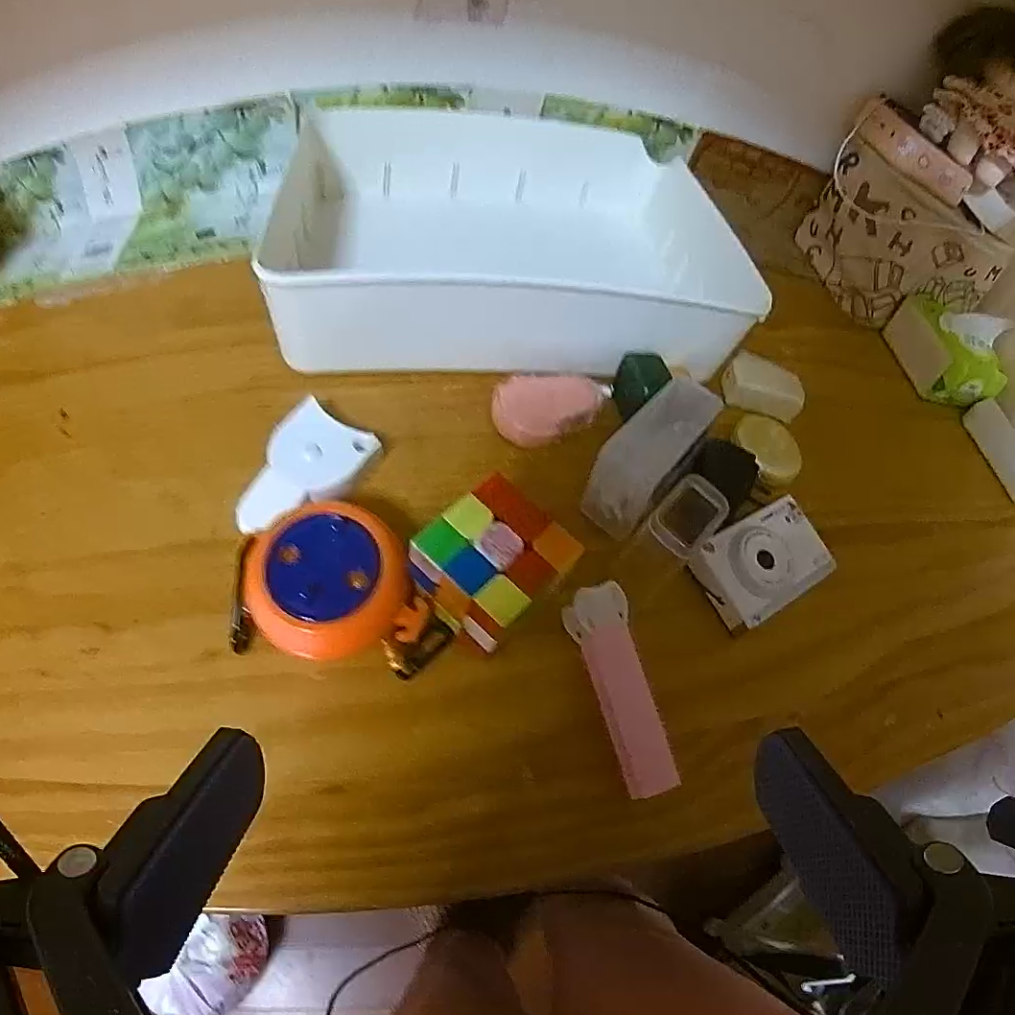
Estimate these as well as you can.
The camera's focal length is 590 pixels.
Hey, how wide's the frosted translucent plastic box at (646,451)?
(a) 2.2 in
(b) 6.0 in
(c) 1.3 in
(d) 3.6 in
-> c
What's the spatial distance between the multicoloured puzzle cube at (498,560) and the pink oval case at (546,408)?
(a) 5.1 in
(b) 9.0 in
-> a
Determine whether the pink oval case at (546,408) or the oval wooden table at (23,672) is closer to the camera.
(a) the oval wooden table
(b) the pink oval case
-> a
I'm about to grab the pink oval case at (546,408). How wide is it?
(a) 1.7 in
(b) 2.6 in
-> b
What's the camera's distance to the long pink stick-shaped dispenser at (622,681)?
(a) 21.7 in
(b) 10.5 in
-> b
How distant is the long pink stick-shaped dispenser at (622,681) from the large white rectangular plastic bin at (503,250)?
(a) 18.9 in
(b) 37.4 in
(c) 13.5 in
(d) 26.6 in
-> c
